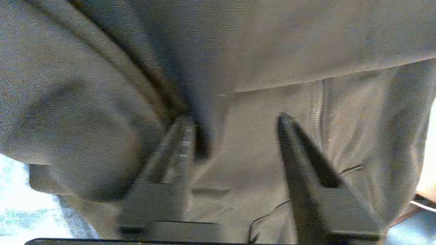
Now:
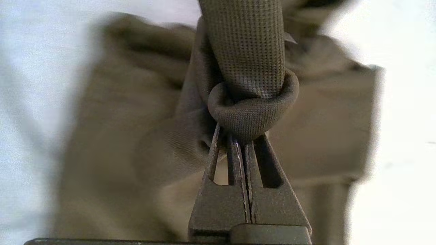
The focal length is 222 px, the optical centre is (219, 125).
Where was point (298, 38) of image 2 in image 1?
out of view
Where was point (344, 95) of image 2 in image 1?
out of view
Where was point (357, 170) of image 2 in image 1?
out of view
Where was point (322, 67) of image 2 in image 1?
out of view
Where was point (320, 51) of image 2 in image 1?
out of view
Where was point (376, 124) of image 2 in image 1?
out of view
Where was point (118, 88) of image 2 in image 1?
out of view
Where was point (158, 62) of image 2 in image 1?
out of view
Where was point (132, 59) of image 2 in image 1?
out of view
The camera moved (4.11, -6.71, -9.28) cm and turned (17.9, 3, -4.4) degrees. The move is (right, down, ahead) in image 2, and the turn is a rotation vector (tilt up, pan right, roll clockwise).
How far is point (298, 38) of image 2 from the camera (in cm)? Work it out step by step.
Same point in image 1: out of view, so can't triangulate
Estimated depth ≈ 34.8 cm
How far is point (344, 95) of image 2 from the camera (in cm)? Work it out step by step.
Same point in image 1: out of view, so can't triangulate
Estimated depth ≈ 38.8 cm
